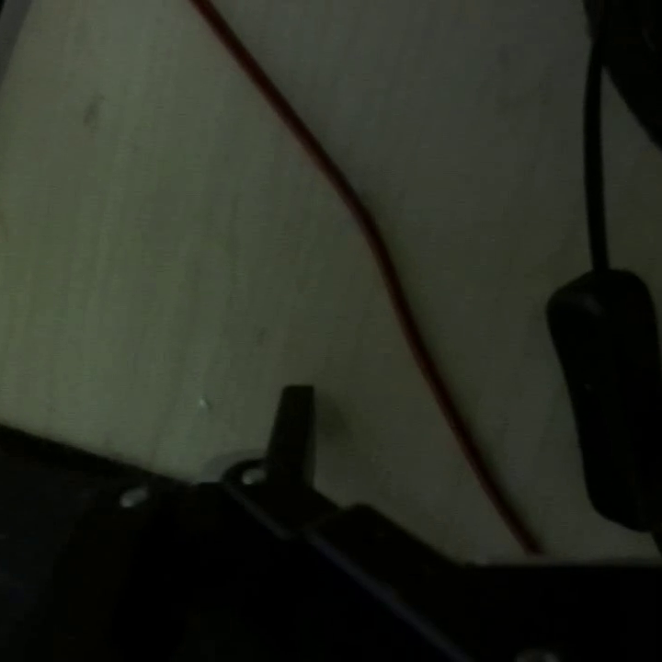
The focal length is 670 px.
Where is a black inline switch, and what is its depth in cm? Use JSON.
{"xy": [603, 329], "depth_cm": 14.1}
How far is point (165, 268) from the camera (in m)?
0.150
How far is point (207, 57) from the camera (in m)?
0.141
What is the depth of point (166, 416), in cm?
15.7
